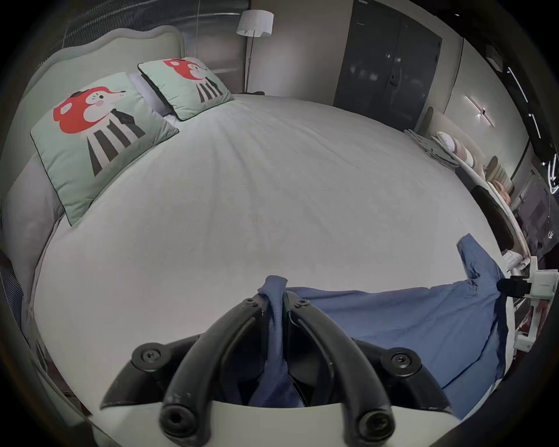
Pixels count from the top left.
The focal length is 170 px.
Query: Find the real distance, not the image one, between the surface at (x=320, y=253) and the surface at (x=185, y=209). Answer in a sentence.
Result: The surface at (x=185, y=209) lies at a distance from the surface at (x=320, y=253) of about 20.8 cm.
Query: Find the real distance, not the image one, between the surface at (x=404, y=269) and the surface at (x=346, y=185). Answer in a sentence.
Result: The surface at (x=346, y=185) lies at a distance from the surface at (x=404, y=269) of about 18.7 cm.
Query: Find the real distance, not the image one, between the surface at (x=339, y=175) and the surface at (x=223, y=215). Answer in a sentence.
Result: The surface at (x=223, y=215) lies at a distance from the surface at (x=339, y=175) of about 24.2 cm.
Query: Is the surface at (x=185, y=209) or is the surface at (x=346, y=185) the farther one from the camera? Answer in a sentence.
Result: Ranking the surface at (x=185, y=209) and the surface at (x=346, y=185) by depth, the farther comes out as the surface at (x=346, y=185).
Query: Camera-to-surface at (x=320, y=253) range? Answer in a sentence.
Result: The surface at (x=320, y=253) lies at roughly 20.6 cm from the camera.
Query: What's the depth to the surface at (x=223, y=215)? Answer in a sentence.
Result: Along the camera's viewing axis, the surface at (x=223, y=215) is 23.0 cm out.
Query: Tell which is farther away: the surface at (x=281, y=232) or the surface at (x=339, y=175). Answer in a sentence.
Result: Given the surface at (x=281, y=232) and the surface at (x=339, y=175), the farther one from the lens is the surface at (x=339, y=175).
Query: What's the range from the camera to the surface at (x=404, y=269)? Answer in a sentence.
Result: Looking through the camera, the surface at (x=404, y=269) is about 19.7 cm away.
